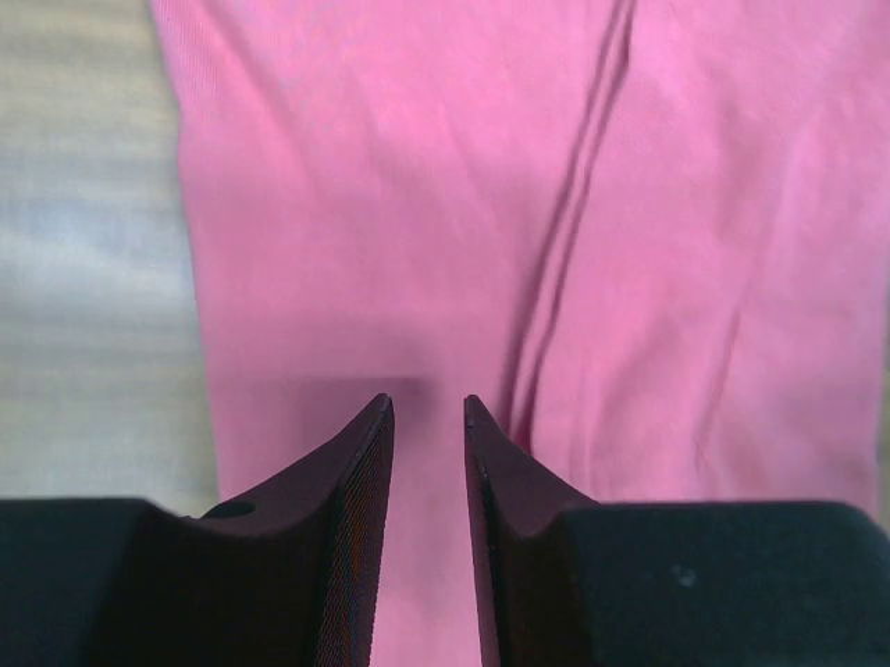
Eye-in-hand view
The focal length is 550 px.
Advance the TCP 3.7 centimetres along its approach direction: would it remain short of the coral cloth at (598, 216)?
Yes.
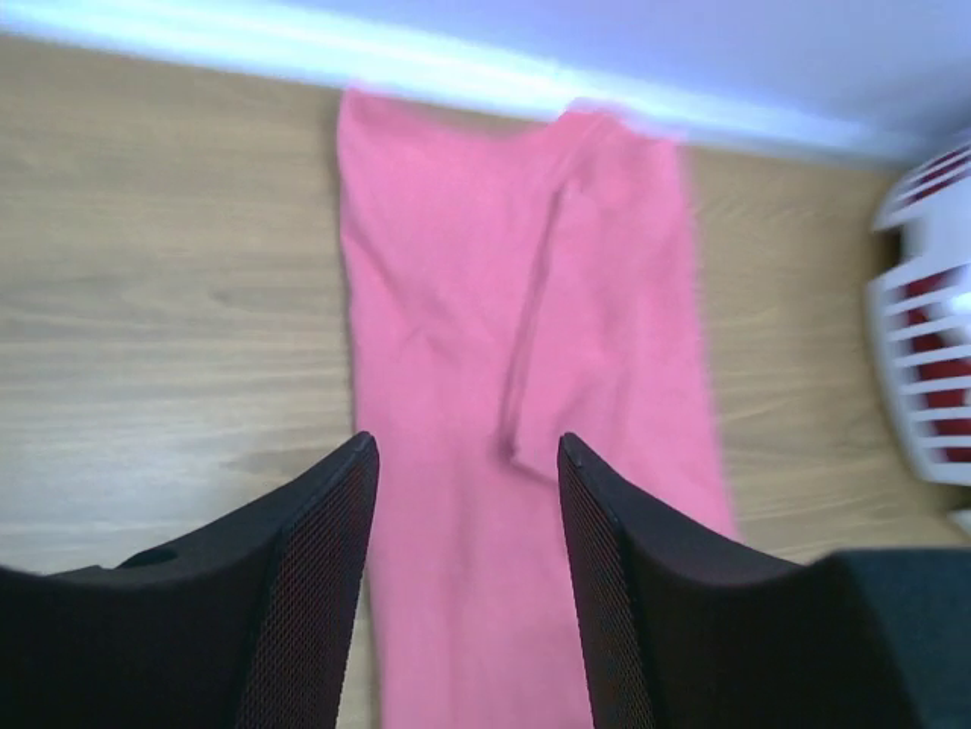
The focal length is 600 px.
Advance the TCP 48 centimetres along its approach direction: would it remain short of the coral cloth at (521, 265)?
No.
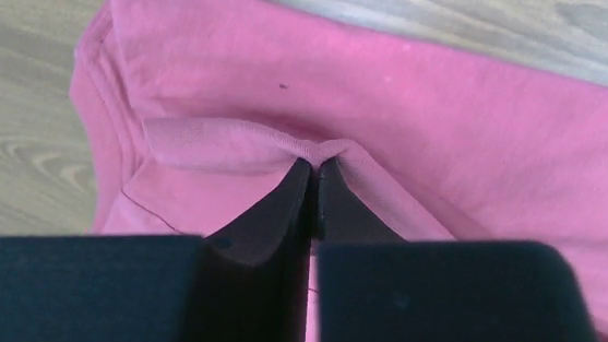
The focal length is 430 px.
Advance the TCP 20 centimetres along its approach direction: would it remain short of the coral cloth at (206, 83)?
No.
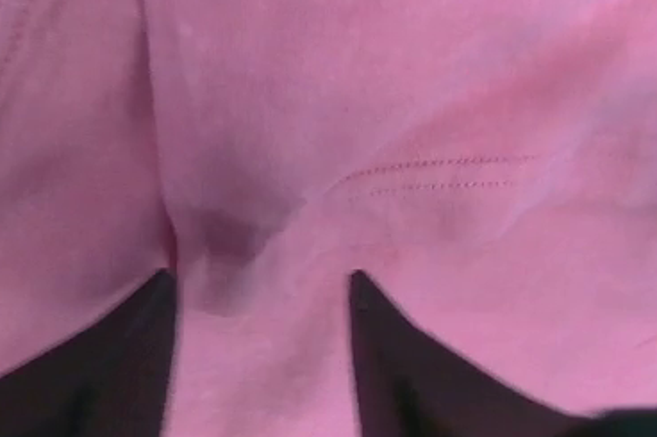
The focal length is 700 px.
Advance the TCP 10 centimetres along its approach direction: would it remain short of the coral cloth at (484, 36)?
No.
